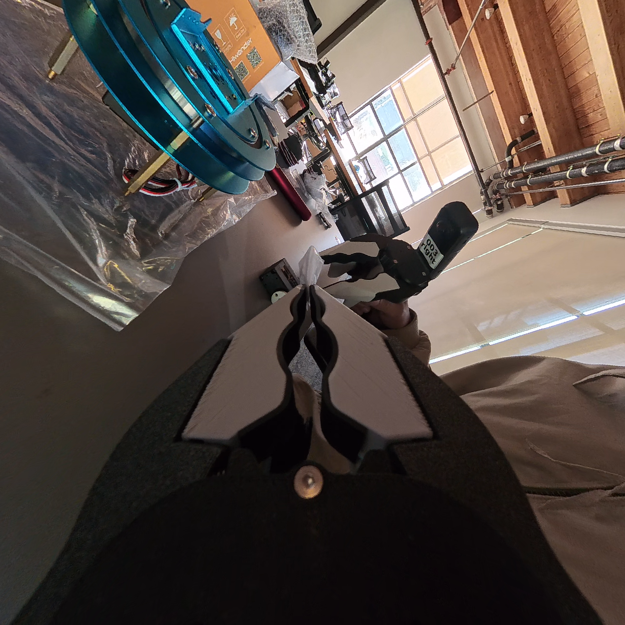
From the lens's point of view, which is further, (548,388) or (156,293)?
(548,388)

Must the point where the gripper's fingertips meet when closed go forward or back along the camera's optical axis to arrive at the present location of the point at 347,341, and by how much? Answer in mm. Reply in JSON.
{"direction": "back", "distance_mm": 59}

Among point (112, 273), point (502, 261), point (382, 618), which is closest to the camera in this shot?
point (382, 618)

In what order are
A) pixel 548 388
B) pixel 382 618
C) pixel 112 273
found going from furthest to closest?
1. pixel 548 388
2. pixel 112 273
3. pixel 382 618

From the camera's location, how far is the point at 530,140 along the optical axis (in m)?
4.228

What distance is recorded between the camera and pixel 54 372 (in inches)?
3.97

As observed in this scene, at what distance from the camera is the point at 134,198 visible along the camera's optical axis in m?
0.165

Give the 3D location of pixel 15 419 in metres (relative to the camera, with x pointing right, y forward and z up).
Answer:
(-0.099, 0.088, -0.036)

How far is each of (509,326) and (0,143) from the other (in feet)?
10.000

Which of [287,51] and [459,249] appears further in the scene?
[287,51]

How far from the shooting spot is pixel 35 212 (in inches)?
4.55

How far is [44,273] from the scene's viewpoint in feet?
0.361

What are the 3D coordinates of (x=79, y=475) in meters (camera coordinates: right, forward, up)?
(-0.085, 0.096, -0.059)

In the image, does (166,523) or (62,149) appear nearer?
(166,523)

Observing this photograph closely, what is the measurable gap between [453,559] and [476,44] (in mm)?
6255

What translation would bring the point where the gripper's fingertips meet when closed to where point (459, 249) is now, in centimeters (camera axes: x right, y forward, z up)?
(17.0, 15.2, 5.9)

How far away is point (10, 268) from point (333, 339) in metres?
0.128

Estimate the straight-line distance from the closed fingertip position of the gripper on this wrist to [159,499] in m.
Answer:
0.117

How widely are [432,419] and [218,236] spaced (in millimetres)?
217

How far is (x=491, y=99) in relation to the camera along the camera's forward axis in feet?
14.189

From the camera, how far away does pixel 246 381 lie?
78mm

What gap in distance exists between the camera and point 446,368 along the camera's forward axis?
7.663ft

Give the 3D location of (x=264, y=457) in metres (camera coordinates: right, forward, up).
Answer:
(-0.013, 0.073, -0.040)

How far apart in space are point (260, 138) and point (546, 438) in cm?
34.6

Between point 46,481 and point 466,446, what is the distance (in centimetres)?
13.1

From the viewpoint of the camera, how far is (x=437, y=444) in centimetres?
6.2

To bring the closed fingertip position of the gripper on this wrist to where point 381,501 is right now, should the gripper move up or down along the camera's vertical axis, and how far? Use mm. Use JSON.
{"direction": "down", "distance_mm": 50}
